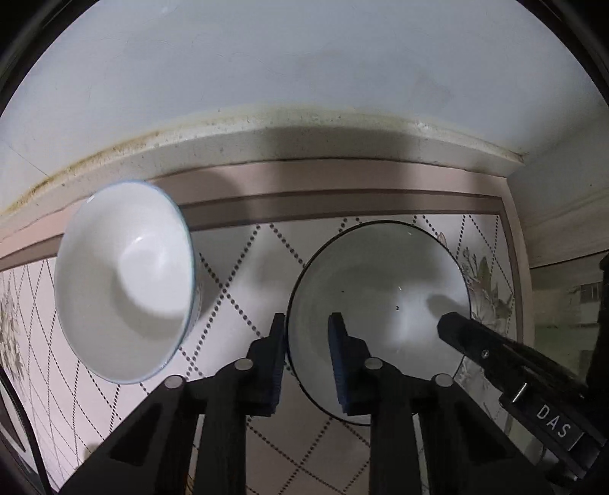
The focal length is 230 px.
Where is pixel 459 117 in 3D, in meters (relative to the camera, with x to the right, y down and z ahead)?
(0.144, -0.132, 0.157)

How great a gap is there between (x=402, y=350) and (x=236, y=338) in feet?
0.394

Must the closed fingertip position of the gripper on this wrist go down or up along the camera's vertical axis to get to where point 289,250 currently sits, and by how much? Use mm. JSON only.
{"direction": "up", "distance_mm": 40}

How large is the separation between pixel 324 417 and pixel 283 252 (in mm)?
136

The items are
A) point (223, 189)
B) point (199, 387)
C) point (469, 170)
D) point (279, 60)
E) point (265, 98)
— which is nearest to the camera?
point (199, 387)

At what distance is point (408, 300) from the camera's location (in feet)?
0.498

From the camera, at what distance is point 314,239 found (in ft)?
0.596

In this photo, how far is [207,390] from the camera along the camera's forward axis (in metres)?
0.066

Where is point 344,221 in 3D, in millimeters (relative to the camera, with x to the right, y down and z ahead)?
(30, -29, 188)

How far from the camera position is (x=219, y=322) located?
160 millimetres

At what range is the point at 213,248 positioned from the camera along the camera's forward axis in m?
0.170

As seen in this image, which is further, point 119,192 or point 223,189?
point 223,189

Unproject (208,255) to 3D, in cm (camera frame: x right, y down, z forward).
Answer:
(-7.6, -0.1, 16.8)

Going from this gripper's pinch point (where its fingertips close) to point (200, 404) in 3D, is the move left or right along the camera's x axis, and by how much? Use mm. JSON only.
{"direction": "left", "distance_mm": 36}

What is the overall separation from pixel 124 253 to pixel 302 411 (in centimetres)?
19.5

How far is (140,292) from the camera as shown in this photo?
0.154 metres

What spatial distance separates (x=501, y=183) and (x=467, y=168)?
0.077m

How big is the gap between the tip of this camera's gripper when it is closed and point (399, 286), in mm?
68

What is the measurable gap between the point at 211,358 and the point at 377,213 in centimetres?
17.9

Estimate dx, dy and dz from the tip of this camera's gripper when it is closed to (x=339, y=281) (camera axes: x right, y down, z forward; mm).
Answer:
(21, -19, 19)

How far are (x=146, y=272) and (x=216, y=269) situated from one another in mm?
63

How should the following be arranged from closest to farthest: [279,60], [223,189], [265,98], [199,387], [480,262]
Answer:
1. [199,387]
2. [279,60]
3. [265,98]
4. [223,189]
5. [480,262]

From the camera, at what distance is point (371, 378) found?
7.0 cm

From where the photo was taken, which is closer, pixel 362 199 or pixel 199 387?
pixel 199 387

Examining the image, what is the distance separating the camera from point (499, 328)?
0.190m

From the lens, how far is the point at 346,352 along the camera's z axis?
0.085 meters
